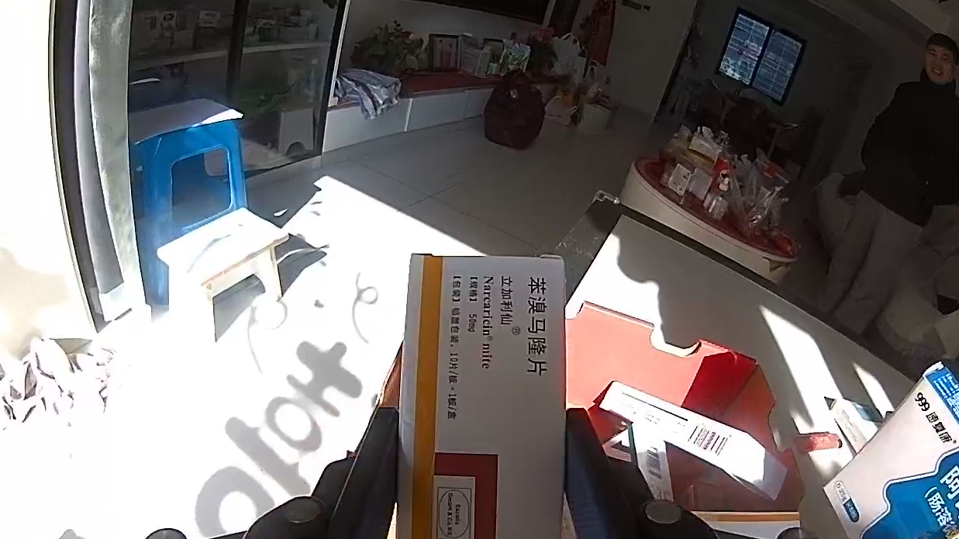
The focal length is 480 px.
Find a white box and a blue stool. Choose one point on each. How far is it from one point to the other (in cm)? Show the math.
White box: at (484, 326), depth ≈ 11.4 cm
Blue stool: at (160, 154), depth ≈ 83.4 cm
Difference across the image ≈ 75.9 cm
Depth difference = 83.4 - 11.4 = 72.0 cm
Total distance = √(difference across the image² + depth difference²) = √(75.9² + 72.0²) = 104.6 cm
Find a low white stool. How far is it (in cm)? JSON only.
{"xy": [208, 260], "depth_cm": 90.3}
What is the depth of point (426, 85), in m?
2.193
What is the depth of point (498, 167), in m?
2.286
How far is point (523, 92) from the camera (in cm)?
251.6
